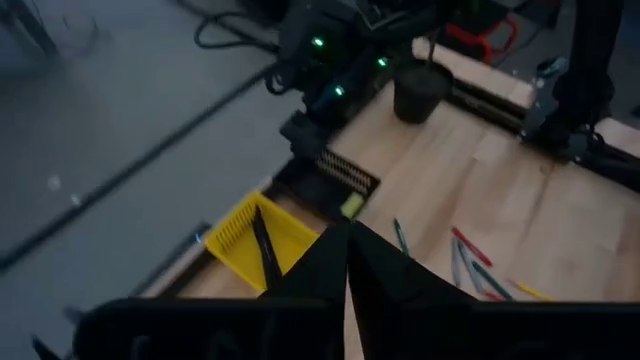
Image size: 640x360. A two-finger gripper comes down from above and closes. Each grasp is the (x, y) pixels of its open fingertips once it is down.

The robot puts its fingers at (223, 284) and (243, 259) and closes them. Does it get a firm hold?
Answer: Yes

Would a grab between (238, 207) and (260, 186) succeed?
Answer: No

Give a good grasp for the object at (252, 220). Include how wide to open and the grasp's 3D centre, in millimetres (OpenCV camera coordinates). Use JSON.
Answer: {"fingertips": [[221, 215], [249, 235]], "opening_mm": 62, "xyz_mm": [-139, 68, 517]}

